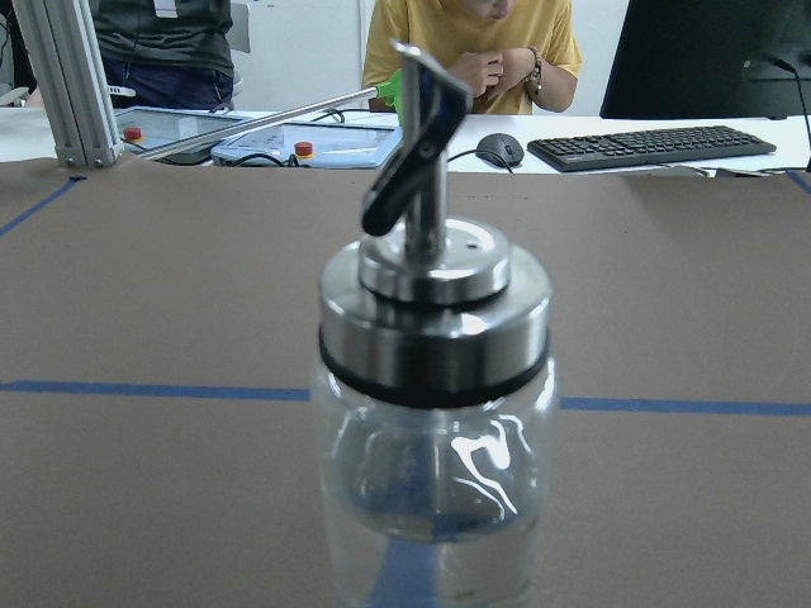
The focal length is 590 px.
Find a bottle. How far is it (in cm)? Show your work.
Pixel: (435, 389)
Edge pixels: (321, 326), (545, 326)
Span in pixels = 545 - 321 = 224 px
Real span ≈ 4.6 cm
Depth = focal length · real span / span in pixels = 590 · 4.6 / 224 = 12.1 cm
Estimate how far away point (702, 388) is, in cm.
35.4
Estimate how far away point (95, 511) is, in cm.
27.3
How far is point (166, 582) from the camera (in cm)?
24.3
